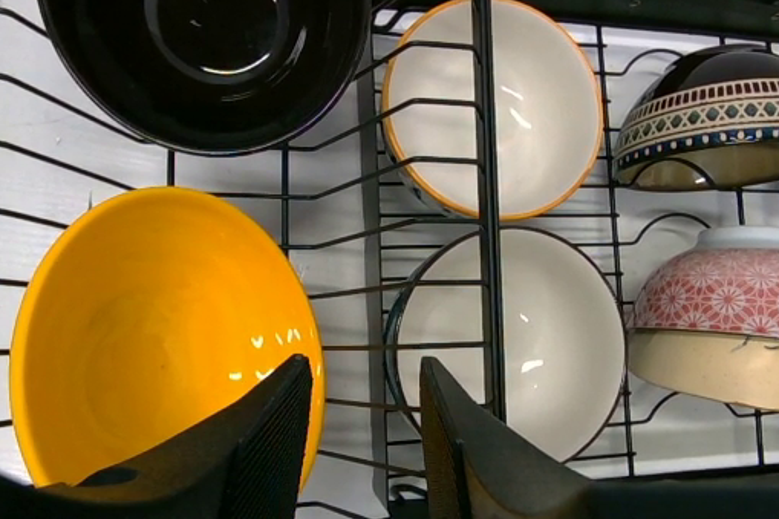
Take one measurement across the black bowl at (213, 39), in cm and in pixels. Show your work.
True size ≈ 10.7 cm
Opposite edges: (52, 39), (365, 39)
Apparent size = 365 - 52 = 313 px
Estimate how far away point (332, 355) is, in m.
0.341
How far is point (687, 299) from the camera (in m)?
0.287
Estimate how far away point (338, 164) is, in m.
0.352
